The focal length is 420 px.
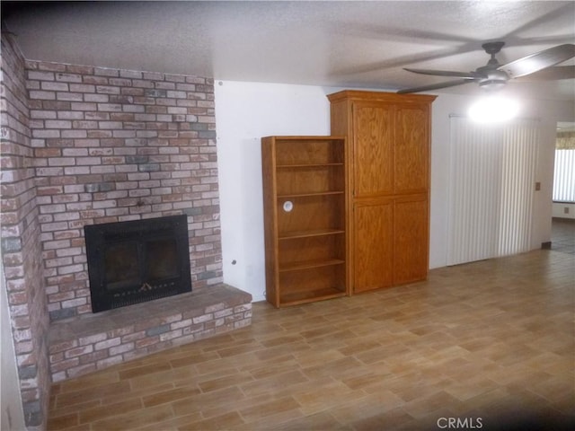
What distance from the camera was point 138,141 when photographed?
11.9ft

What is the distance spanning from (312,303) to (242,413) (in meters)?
1.94

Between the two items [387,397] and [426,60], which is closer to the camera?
[387,397]

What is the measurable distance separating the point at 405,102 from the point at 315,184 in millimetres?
1331

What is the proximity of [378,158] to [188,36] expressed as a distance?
8.39 feet

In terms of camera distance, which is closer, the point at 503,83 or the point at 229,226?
the point at 503,83

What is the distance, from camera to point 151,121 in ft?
12.1

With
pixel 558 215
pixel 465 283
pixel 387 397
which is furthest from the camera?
pixel 558 215

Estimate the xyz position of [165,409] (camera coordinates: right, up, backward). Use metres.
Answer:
(-0.75, -1.20, -2.60)

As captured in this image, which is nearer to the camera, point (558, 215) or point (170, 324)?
point (170, 324)

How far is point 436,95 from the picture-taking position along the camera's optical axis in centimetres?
474

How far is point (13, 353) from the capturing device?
2197 millimetres

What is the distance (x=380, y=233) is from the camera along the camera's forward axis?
15.5 ft

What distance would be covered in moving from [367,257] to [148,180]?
2438mm

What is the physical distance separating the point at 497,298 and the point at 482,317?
65 cm

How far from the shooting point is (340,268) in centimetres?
472

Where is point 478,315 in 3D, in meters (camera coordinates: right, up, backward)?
(1.79, -0.94, -3.96)

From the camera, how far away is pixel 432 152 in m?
5.39

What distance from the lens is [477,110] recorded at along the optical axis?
18.2ft

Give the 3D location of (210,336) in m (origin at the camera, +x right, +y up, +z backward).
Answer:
(-0.66, -1.04, -3.65)

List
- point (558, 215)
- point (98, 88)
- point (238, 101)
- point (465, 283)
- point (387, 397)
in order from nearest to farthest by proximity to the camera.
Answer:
point (387, 397), point (98, 88), point (238, 101), point (465, 283), point (558, 215)

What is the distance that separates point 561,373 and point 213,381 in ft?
7.84

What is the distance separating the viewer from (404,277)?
494 centimetres
